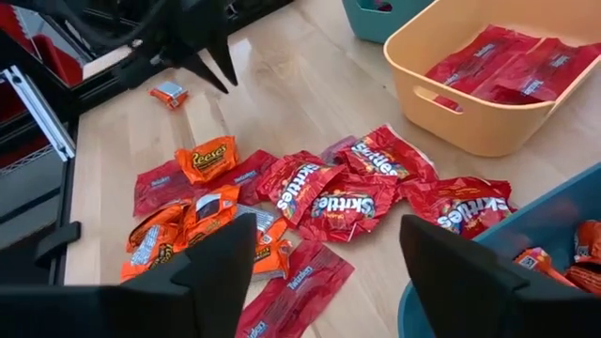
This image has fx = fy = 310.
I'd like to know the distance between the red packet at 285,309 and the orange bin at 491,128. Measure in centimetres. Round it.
about 21 cm
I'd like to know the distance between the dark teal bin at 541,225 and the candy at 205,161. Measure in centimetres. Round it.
about 31 cm
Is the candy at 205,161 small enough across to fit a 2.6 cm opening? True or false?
false
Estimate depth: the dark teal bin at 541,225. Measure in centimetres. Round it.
about 19 cm
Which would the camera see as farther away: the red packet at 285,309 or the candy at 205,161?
the candy
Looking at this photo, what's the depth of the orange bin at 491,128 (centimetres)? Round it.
about 23 cm
